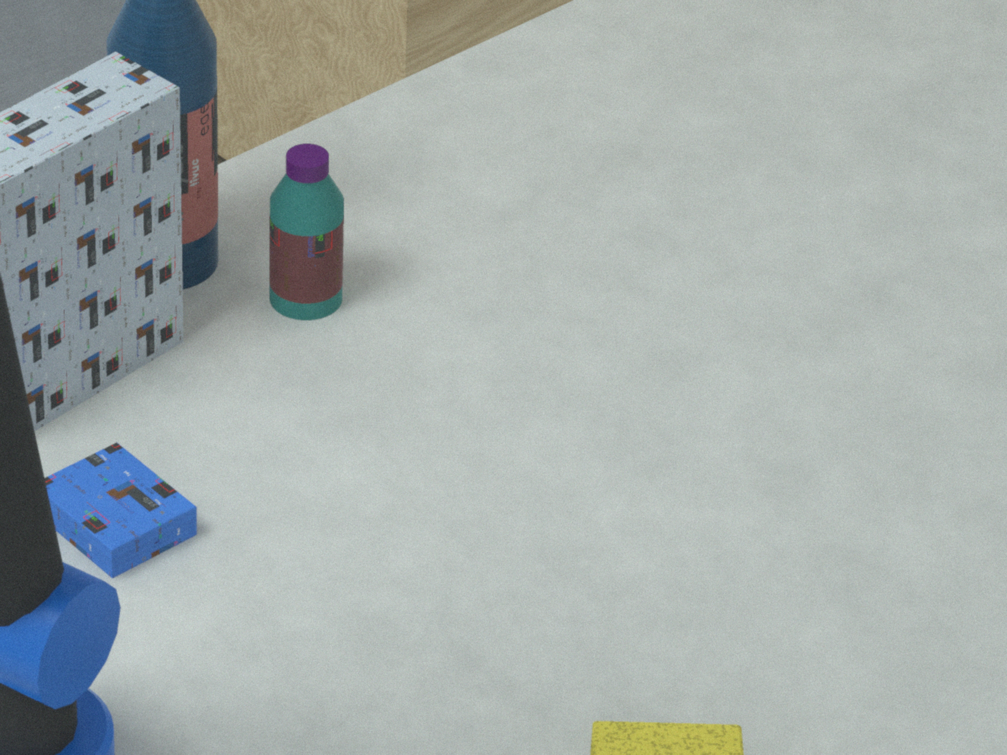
the box at (x=118, y=510) camera range:
2.36 meters
the bottle at (x=306, y=237) camera range:
2.52 meters
the spot at pixel (x=220, y=143) camera range:
3.84 meters
the spot at pixel (x=29, y=459) camera range:
2.01 meters
the spot at pixel (x=483, y=611) camera range:
2.33 meters
the spot at pixel (x=113, y=319) camera range:
2.47 meters
